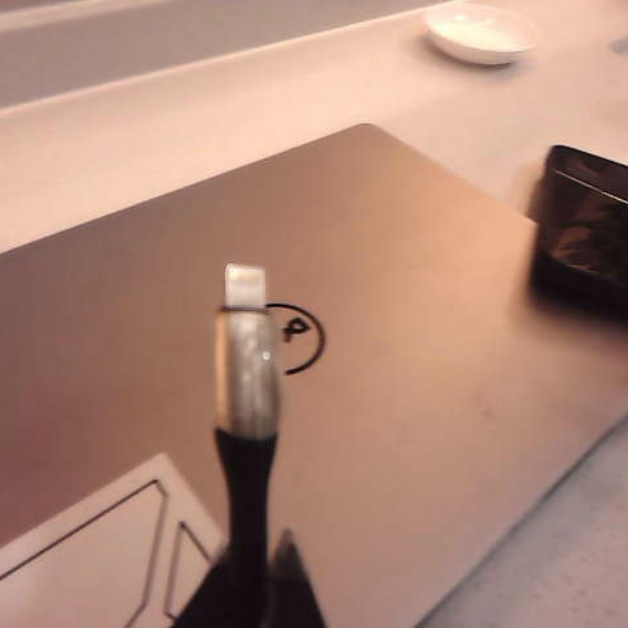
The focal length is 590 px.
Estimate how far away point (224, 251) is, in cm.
28.1
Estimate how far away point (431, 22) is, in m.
0.517
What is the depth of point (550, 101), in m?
0.470
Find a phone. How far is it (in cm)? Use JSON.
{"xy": [616, 251], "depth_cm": 29.2}
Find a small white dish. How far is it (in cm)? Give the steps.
Pixel: (478, 33)
Edge pixels: (426, 25), (536, 43)
Size in pixels = √((536 − 426)² + (43 − 25)²) = 111 px
Physical size ≈ 9.6 cm
Depth = focal length × physical size ÷ size in pixels = 590 × 9.6 ÷ 111 = 51.0 cm
